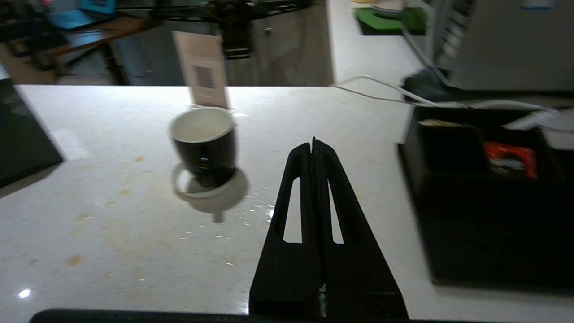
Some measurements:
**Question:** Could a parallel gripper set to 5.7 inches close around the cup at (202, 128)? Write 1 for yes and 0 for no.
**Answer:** 1

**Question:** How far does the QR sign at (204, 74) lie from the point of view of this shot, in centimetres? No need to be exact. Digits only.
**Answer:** 56

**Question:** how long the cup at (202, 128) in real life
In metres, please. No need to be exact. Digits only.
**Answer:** 0.12

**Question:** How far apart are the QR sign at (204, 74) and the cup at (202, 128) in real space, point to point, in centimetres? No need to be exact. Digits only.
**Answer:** 18

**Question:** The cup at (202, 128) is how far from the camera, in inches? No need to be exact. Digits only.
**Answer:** 17

